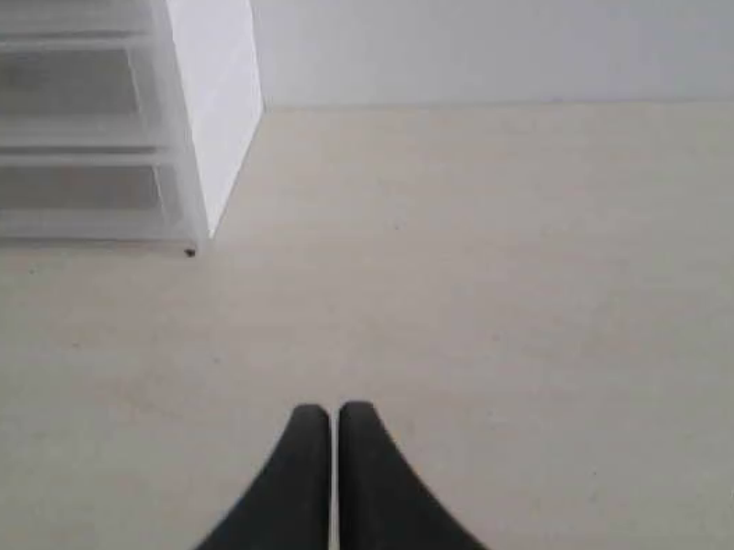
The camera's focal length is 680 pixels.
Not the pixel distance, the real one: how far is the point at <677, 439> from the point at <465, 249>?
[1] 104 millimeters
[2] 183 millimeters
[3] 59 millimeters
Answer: 2
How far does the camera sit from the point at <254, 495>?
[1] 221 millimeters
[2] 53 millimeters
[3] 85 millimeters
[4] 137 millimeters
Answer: 3
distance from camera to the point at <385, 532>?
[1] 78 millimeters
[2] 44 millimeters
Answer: 1
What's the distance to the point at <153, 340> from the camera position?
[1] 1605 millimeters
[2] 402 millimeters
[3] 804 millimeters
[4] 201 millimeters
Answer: 2
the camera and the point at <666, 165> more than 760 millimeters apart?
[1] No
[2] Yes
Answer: 1
